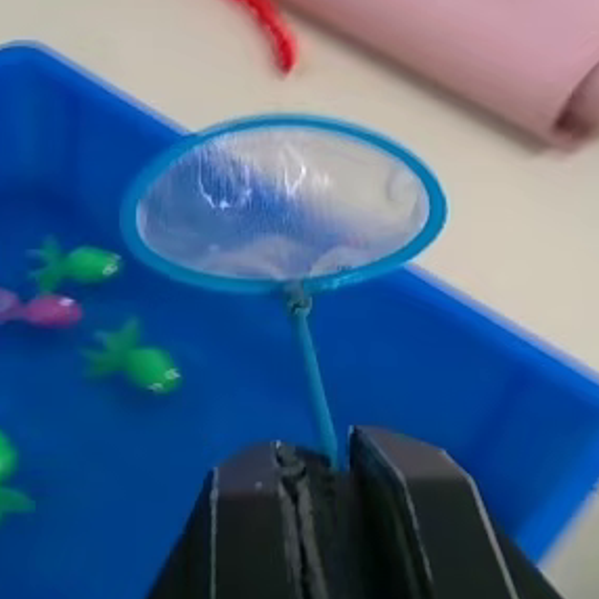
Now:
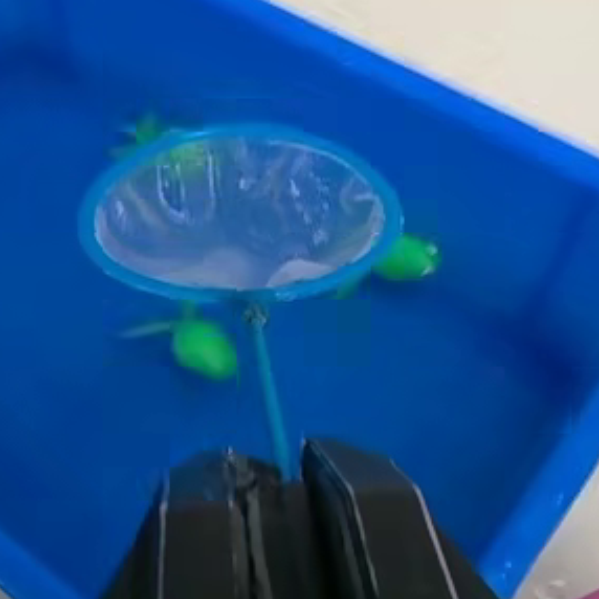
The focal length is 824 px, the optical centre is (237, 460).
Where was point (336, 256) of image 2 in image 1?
moved
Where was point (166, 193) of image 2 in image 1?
moved
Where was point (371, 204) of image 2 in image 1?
moved
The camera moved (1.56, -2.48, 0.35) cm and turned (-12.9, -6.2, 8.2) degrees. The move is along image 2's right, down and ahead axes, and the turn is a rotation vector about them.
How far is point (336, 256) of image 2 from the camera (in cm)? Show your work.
In image 1: it moved, so can't triangulate
Estimated depth ≈ 20.4 cm
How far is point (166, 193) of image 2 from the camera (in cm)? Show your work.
In image 1: it moved, so can't triangulate
Estimated depth ≈ 21.3 cm
